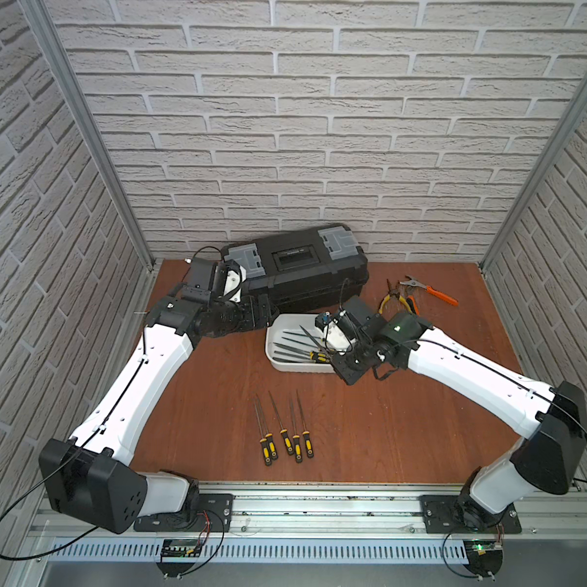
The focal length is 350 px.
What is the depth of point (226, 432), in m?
0.87
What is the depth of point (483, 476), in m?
0.63
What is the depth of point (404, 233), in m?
1.18
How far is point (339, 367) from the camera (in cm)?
69.7
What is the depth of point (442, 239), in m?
1.20
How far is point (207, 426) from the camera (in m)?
0.88
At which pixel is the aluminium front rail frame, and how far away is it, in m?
(387, 513), 0.771 m
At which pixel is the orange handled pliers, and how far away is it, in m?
(410, 283), 1.161 m
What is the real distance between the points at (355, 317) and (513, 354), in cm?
67.2
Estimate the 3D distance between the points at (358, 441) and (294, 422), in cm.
16.3
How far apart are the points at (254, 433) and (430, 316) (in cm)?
62.5
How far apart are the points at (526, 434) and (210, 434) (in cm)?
67.8
